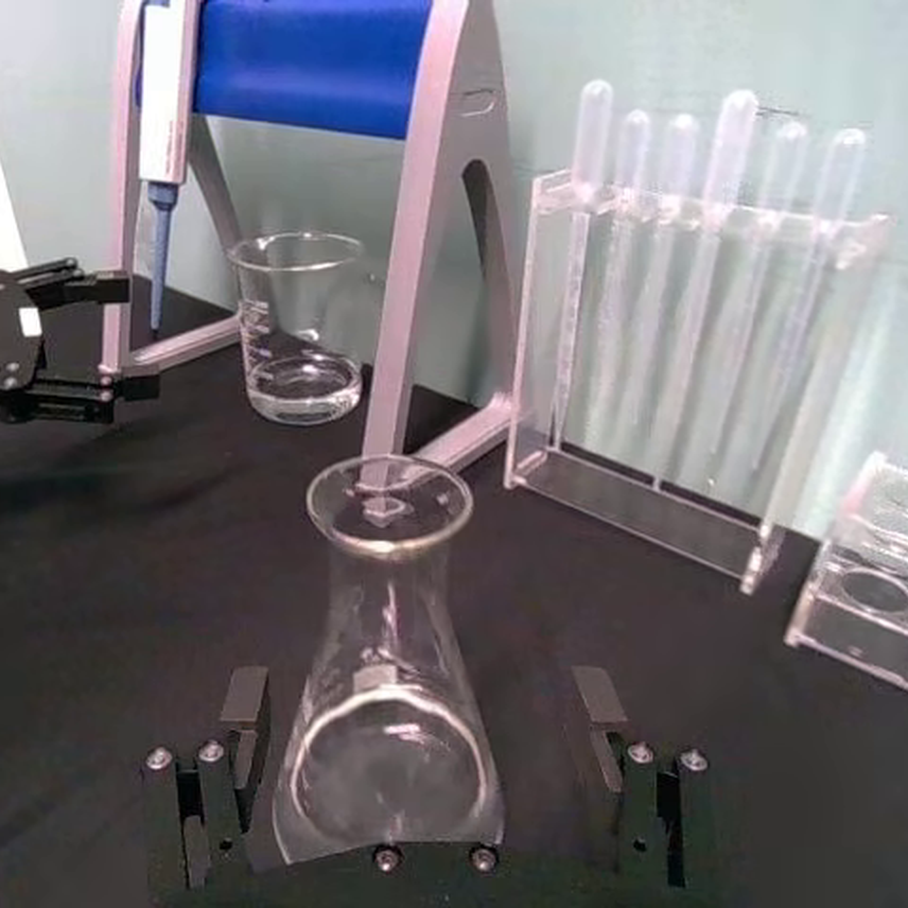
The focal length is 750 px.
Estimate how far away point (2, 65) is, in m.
0.858
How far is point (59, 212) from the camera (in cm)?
91.9
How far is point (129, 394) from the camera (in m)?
0.372
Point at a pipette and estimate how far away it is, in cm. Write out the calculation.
Position in the image: (169, 36)
Edges: (141, 164), (186, 167)
Span in pixels = sqrt((186 - 141)^2 + (167 - 164)^2) = 45 px
Real span: about 2.9 cm
Depth = focal length * real span / span in pixels = 750 * 2.9 / 45 = 48.3 cm
